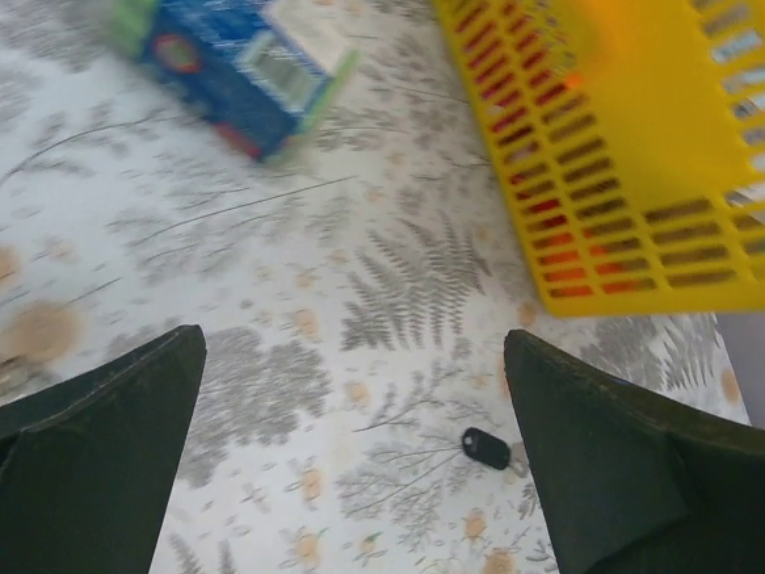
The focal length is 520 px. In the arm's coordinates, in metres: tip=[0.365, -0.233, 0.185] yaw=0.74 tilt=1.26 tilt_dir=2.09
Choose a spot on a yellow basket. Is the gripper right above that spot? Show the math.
Yellow basket: at (625, 82)
Where the gripper would land: (187, 388)
Offset right in the picture ≈ 0.214 m
Offset up in the picture ≈ 0.193 m
Picture right, in the arm's axes = (cos(yaw), sin(yaw)) = (cos(0.74), sin(0.74)) = (0.738, 0.674)
Picture up, in the arm's axes = (-sin(yaw), cos(yaw)) = (-0.674, 0.738)
Move = offset right × picture right + offset up × picture up = 0.214 × (0.738, 0.674) + 0.193 × (-0.674, 0.738) = (0.028, 0.287) m
New position = tip + move = (0.365, -0.233) + (0.028, 0.287) = (0.393, 0.054) m
Distance to move = √(0.028² + 0.287²) = 0.288 m
Lined up (within 0.02 m)? 0.288 ≥ 0.02, so no
